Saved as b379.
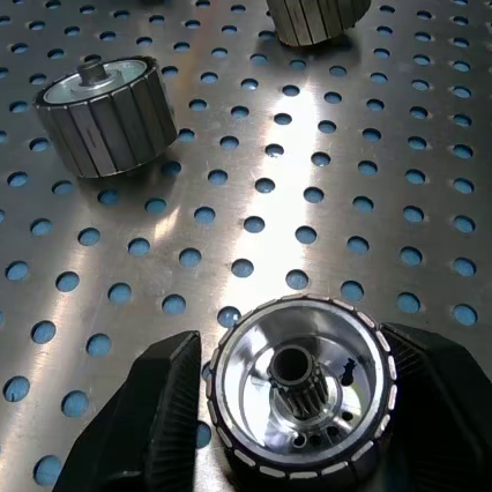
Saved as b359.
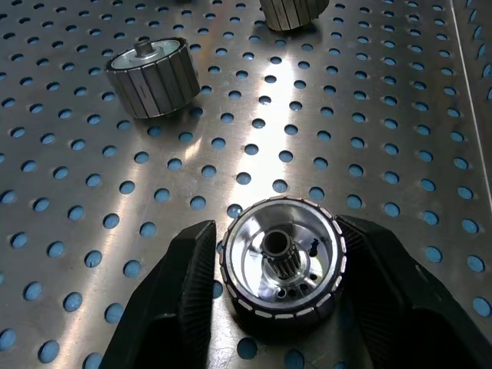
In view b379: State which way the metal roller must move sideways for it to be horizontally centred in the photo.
Right.
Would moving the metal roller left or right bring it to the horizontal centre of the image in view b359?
Right.
